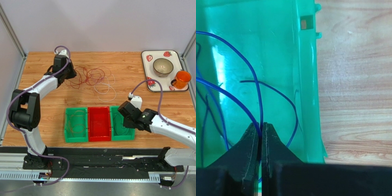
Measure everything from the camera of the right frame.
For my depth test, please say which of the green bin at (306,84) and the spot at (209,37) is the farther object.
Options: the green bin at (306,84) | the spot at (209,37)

the spot at (209,37)

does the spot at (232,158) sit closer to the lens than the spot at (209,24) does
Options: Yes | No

Yes

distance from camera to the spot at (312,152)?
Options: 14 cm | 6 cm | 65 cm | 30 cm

14 cm

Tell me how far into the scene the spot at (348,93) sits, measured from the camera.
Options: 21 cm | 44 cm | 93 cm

21 cm

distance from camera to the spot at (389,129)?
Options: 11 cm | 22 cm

22 cm

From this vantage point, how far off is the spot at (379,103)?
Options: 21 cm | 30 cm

21 cm

